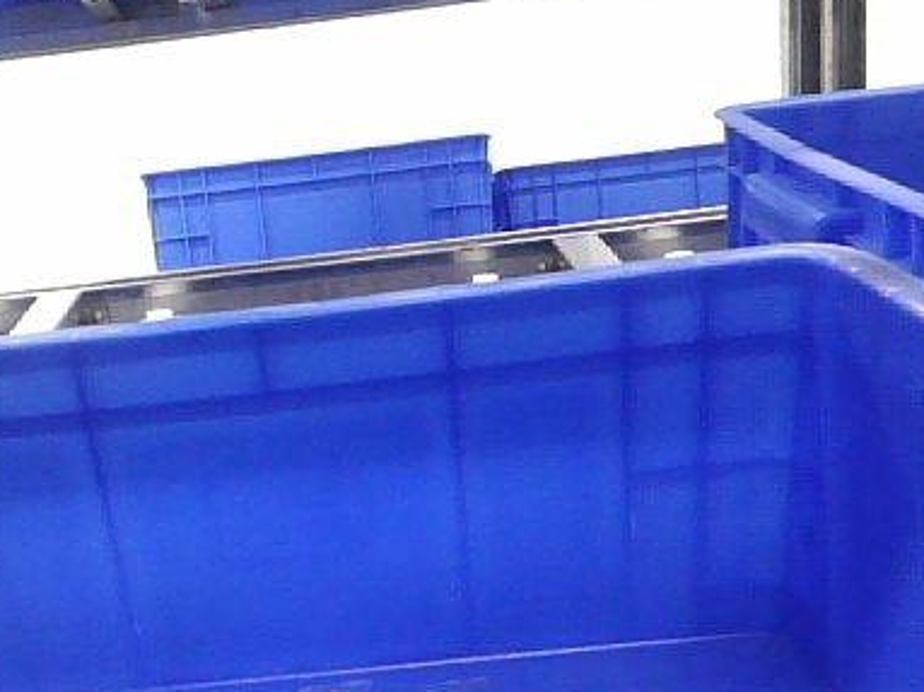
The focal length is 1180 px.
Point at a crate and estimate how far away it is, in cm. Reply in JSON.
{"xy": [411, 191], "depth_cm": 130.6}
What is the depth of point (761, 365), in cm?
42.6
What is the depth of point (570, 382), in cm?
43.0
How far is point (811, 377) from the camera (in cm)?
41.8
